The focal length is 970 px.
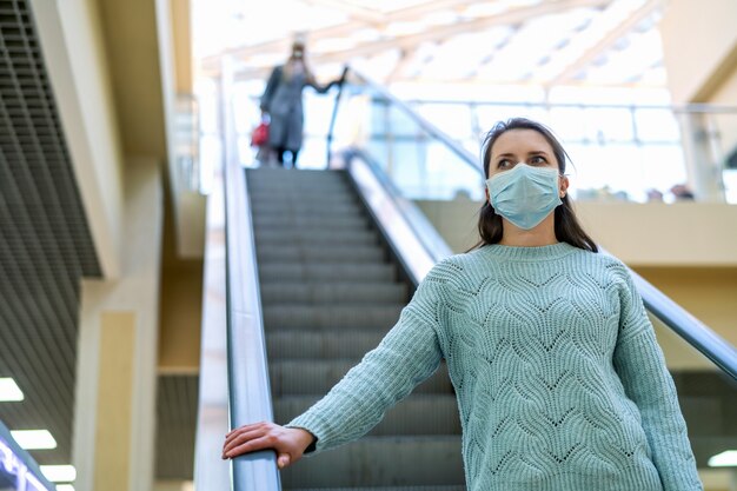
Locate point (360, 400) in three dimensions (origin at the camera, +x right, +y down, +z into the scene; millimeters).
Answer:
(-16, 328, 2039)

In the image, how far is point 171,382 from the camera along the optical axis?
12891mm

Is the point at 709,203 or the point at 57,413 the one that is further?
the point at 57,413

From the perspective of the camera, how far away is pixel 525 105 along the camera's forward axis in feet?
30.6

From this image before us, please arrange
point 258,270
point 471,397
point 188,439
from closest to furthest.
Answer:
1. point 471,397
2. point 258,270
3. point 188,439

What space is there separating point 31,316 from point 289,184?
3.24m

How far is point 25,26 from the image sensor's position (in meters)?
5.21

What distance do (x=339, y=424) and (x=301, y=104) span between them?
9415mm

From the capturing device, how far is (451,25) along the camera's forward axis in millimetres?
18953

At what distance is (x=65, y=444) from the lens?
14375 millimetres

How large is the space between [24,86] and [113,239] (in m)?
2.69

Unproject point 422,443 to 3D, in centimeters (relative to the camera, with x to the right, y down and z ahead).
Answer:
(21, 79, 385)

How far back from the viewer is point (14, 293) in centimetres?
945

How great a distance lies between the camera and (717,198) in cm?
791

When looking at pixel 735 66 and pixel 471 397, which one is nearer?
pixel 471 397

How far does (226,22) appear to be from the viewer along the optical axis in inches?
767

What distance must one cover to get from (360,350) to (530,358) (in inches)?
124

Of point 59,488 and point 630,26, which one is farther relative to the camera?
point 630,26

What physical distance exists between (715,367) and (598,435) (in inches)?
40.5

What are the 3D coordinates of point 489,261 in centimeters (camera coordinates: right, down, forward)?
(27, 4, 218)

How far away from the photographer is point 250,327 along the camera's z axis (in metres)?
3.27

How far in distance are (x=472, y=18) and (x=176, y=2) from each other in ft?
27.4

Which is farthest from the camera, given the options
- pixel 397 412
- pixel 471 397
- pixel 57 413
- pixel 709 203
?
pixel 57 413
